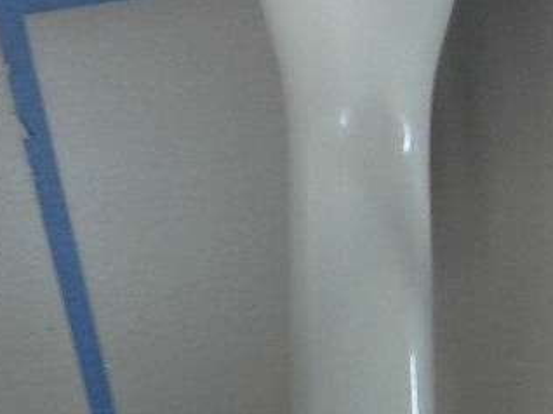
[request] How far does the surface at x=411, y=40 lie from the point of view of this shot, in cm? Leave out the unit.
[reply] 13.0
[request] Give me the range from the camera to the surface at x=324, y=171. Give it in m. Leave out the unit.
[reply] 0.128
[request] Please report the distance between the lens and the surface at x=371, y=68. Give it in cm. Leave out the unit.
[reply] 13.0
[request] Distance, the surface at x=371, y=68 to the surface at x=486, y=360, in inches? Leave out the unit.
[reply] 9.0
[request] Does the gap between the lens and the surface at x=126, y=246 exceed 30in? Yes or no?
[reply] No.
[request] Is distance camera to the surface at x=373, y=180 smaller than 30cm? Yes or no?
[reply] Yes.
